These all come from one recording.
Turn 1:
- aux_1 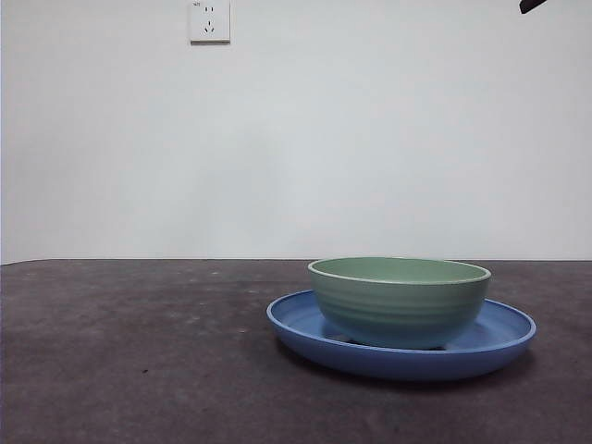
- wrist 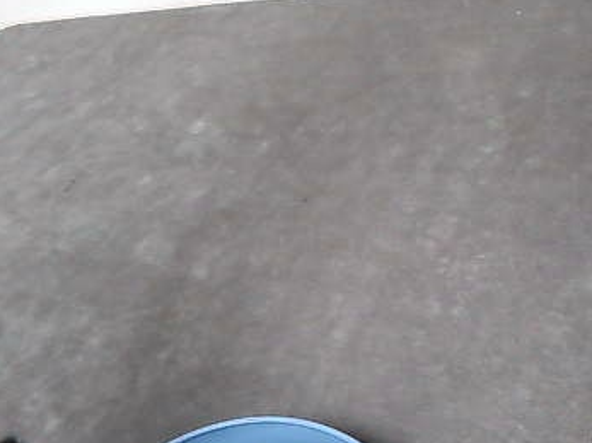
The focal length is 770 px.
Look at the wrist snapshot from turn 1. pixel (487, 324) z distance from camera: 41.9 centimeters
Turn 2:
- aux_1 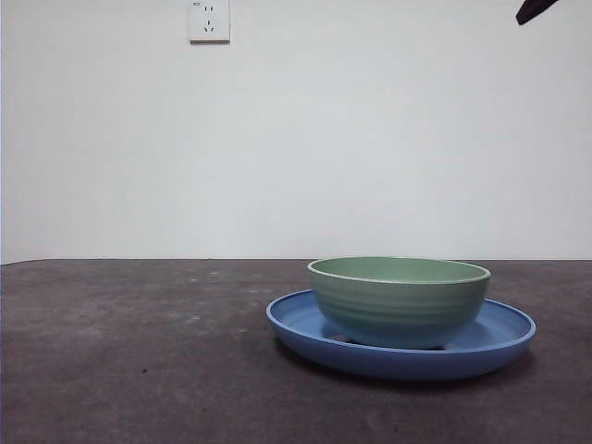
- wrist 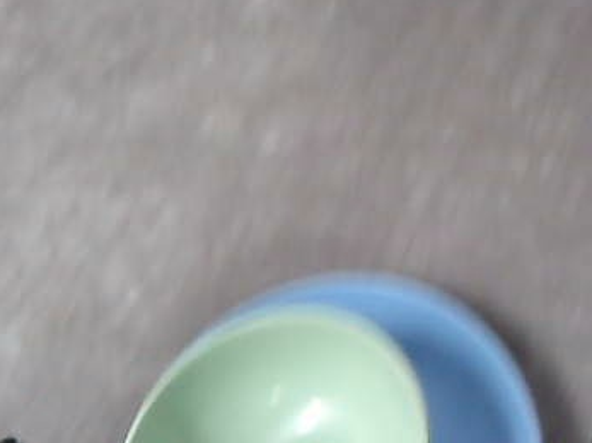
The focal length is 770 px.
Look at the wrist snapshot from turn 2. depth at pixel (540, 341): 34.3 centimeters
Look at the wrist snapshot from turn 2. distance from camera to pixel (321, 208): 45.0 centimeters
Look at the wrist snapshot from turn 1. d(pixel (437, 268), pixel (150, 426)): 19.3 centimeters
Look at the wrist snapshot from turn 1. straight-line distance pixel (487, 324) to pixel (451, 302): 2.7 centimeters
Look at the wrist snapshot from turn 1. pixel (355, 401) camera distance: 41.0 centimeters
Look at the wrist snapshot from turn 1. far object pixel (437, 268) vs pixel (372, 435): Pixel (437, 268)
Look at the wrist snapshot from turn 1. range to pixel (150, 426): 44.0 centimeters
